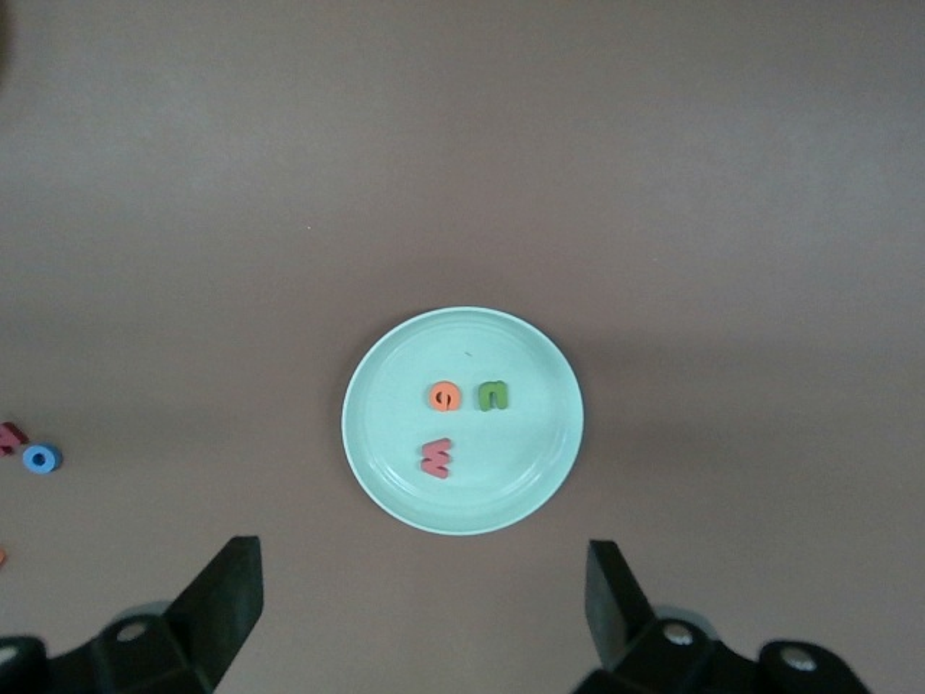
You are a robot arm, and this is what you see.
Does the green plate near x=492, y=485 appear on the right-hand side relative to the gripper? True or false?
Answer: True
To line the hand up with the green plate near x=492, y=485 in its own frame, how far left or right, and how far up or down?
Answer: Right by 3.7 centimeters, down by 9.8 centimeters
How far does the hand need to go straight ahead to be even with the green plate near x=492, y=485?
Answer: About 32.1 centimeters
